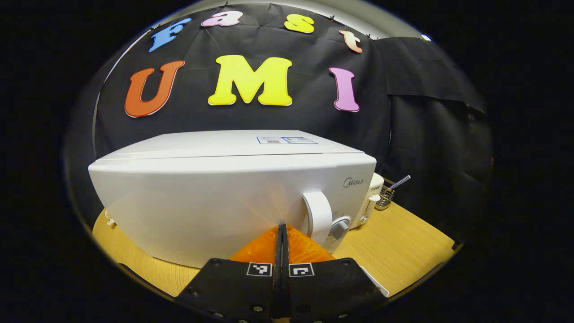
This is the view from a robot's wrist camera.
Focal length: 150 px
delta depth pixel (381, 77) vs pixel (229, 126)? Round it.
4 inches
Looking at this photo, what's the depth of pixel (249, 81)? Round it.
19 inches
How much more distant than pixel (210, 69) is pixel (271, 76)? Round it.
4 inches
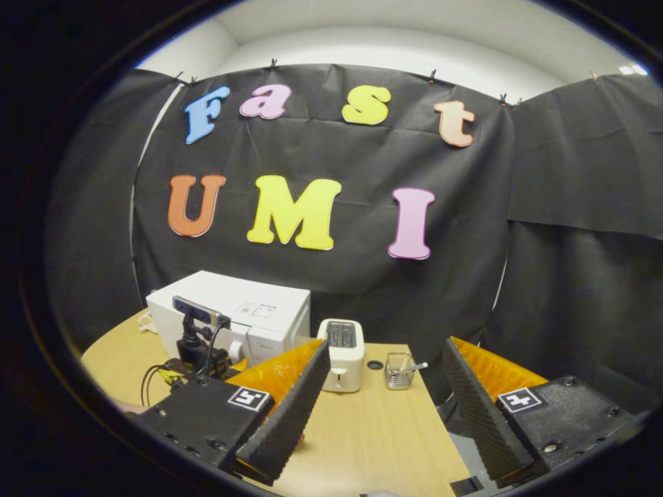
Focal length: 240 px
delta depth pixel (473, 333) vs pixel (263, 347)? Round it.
18 inches
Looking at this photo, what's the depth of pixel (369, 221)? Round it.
34 inches
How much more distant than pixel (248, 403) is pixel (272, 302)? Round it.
20 inches
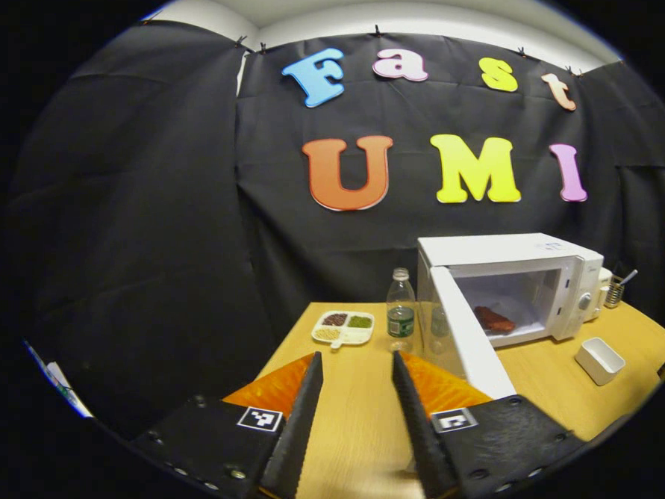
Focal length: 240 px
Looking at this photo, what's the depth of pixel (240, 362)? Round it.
28 inches
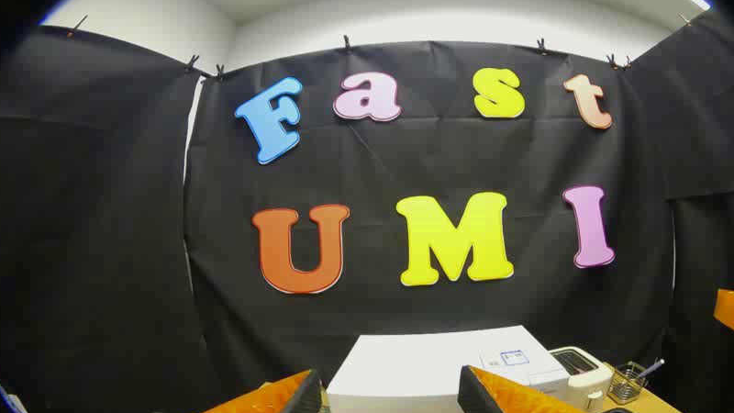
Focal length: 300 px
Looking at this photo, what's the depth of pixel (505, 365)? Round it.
15 inches
